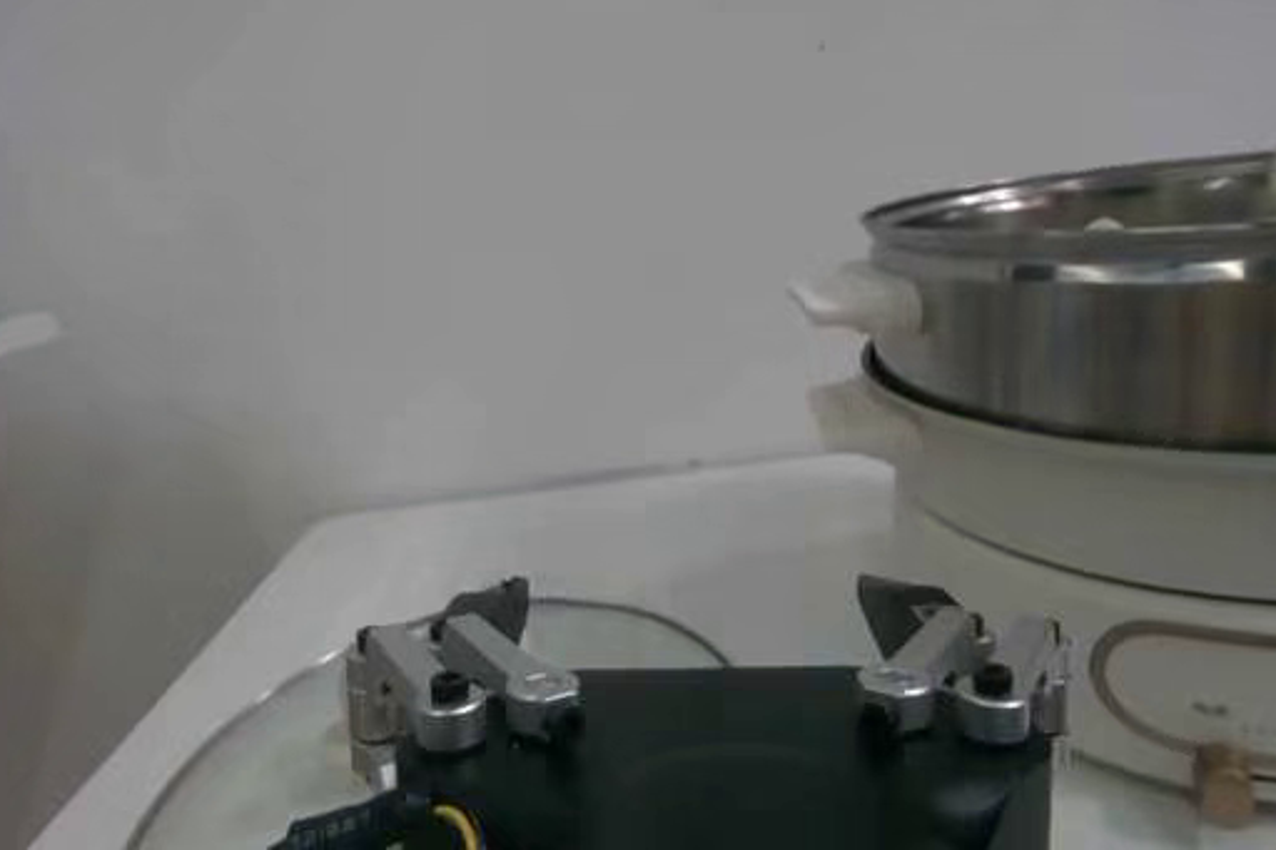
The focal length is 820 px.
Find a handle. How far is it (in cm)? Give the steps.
Position in the image: (863, 300)
Edge pixels: (793, 299), (920, 299)
Apparent size = 920 − 793 = 127 px
True size ≈ 5.6 cm
Depth = focal length × true size / apparent size = 820 × 5.6 / 127 = 36.2 cm
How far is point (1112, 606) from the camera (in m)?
0.302
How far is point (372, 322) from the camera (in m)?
0.667
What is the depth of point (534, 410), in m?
0.692
